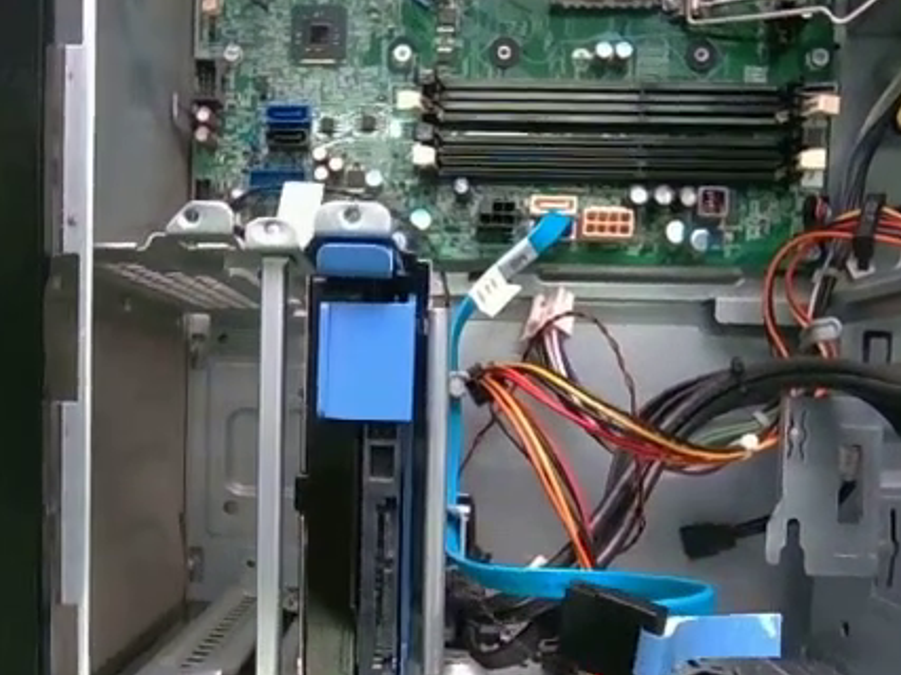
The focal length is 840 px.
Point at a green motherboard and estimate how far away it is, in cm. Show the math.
Location: (342, 20)
Edge pixels: (199, 80), (801, 93)
Apparent size = sqrt((801 - 199)^2 + (93 - 80)^2) = 602 px
Physical size: about 22.4 cm
Distance from the camera = focal length * physical size / apparent size = 840 * 22.4 / 602 = 31.3 cm
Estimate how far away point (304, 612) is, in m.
0.194
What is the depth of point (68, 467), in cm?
18.1
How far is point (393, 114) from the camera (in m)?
0.322
